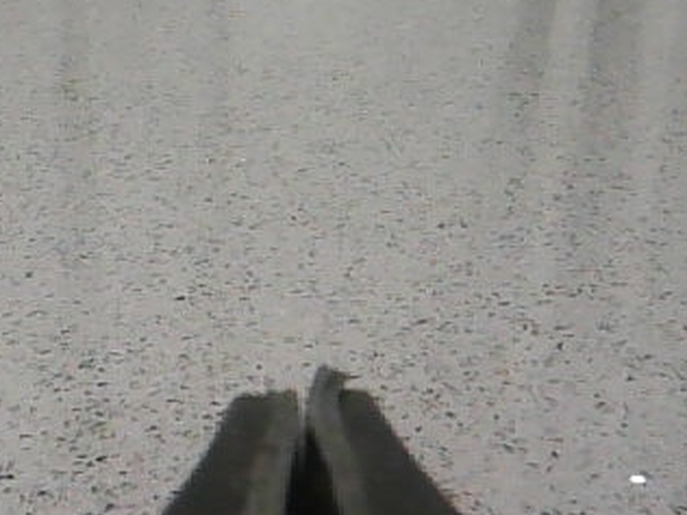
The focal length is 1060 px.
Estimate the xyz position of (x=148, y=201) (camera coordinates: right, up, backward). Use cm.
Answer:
(-6.6, 1.9, -35.7)

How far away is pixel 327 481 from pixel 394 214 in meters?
0.251

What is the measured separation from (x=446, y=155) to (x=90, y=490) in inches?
8.13

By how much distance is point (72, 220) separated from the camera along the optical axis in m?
0.344

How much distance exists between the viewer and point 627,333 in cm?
28.3

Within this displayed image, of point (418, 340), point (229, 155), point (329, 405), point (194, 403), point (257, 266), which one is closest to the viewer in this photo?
point (329, 405)

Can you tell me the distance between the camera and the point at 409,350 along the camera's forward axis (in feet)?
0.904

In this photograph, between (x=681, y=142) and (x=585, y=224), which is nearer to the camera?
(x=585, y=224)

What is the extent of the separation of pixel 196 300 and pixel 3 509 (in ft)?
0.296

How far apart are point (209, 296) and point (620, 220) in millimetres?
134

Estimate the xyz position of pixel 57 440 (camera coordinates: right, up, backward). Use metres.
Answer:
(-0.065, -0.042, -0.243)

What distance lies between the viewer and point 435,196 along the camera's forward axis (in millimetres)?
359

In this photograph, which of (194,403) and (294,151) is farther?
(294,151)

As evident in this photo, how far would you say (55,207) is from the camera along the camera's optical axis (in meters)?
0.352

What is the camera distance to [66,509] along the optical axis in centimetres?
22.3

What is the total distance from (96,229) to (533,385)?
0.498 feet

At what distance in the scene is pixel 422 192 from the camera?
36.3 centimetres

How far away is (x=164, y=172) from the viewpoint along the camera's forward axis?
377 mm

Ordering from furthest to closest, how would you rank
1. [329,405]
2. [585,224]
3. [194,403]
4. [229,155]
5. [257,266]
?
[229,155] > [585,224] > [257,266] > [194,403] > [329,405]

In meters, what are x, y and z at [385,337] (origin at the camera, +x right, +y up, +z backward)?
(0.011, -0.021, -0.281)

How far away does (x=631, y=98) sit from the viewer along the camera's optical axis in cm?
44.1

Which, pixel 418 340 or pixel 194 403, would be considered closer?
pixel 194 403

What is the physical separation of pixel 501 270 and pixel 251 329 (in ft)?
0.255
